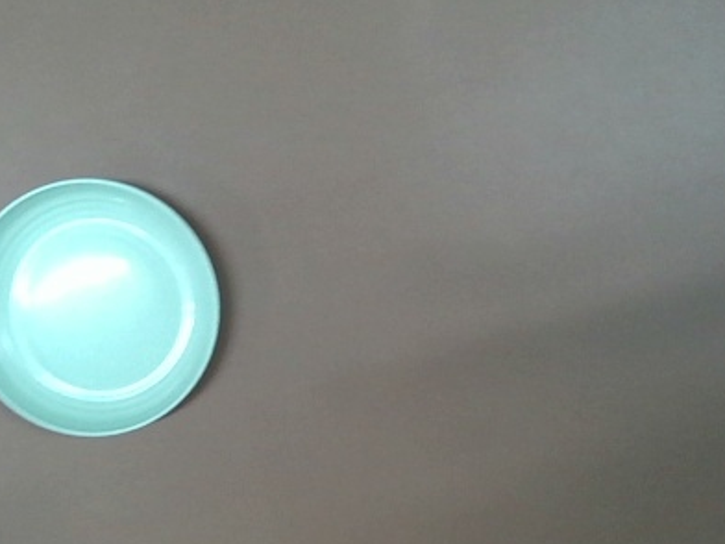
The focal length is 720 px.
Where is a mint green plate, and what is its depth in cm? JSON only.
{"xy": [87, 295], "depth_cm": 57.4}
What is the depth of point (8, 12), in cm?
55.5
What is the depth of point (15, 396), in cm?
56.8
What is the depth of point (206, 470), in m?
0.593
